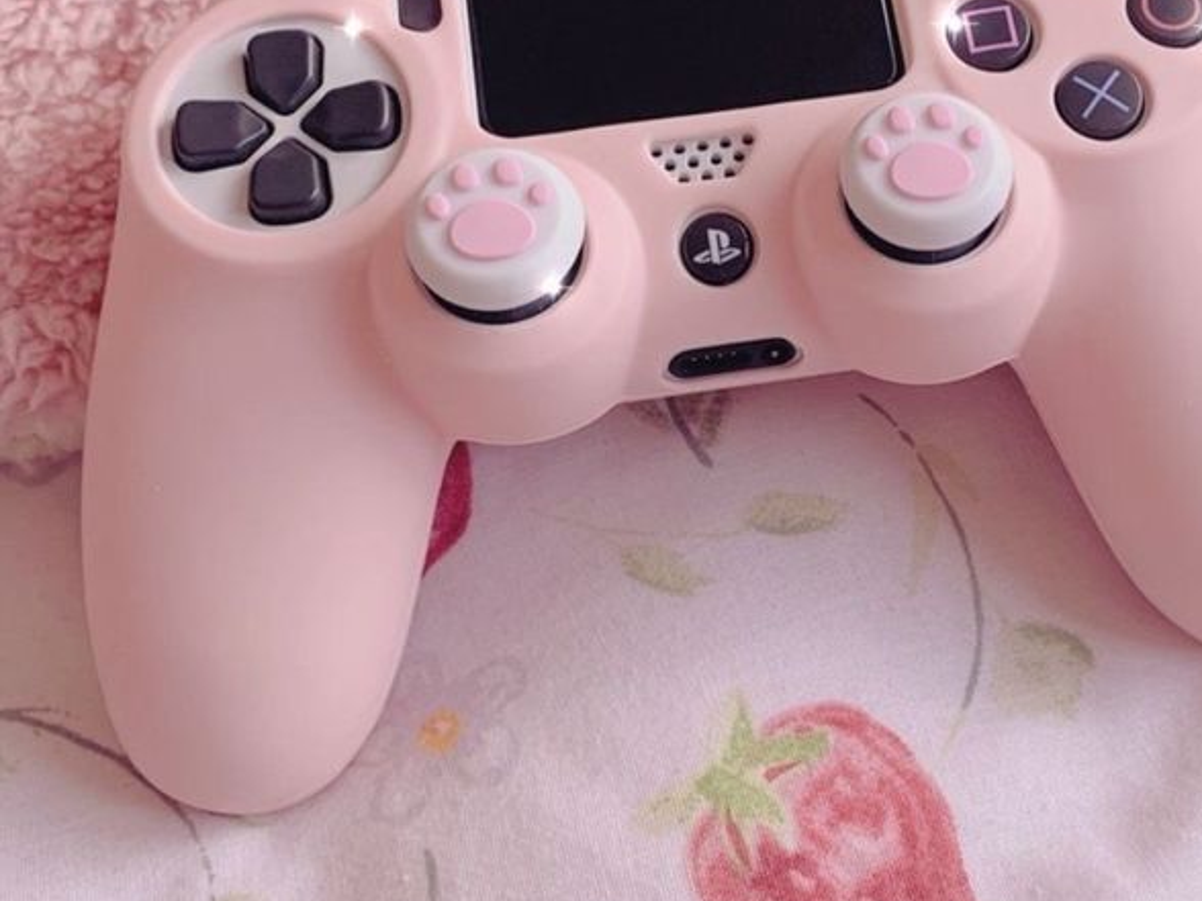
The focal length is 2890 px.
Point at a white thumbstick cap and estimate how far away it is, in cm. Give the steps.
Location: (497, 233)
Endpoints: (409, 262), (583, 205)
Apparent span = √((583 - 409)² + (262 - 205)²) = 183 px
Actual span ≈ 2.2 cm
Depth = focal length · actual span / apparent span = 2890 · 2.2 / 183 = 34.7 cm
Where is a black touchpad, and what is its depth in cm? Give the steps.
Location: (679, 29)
Endpoints: (475, 54), (888, 5)
Apparent span = √((888 - 475)² + (54 - 5)²) = 416 px
Actual span ≈ 5.4 cm
Depth = focal length · actual span / apparent span = 2890 · 5.4 / 416 = 37.5 cm
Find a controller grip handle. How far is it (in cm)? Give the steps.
Location: (244, 522)
Endpoints: (232, 276), (262, 810)
Apparent span = √((262 - 232)² + (810 - 276)²) = 535 px
Actual span ≈ 6.7 cm
Depth = focal length · actual span / apparent span = 2890 · 6.7 / 535 = 36.2 cm
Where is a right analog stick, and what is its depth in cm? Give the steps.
Location: (927, 178)
Endpoints: (851, 217), (1002, 135)
Apparent span = √((1002 - 851)² + (217 - 135)²) = 172 px
Actual span ≈ 2.1 cm
Depth = focal length · actual span / apparent span = 2890 · 2.1 / 172 = 35.3 cm
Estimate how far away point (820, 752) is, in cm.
37.0
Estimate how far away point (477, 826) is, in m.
0.366
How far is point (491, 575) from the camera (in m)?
0.386
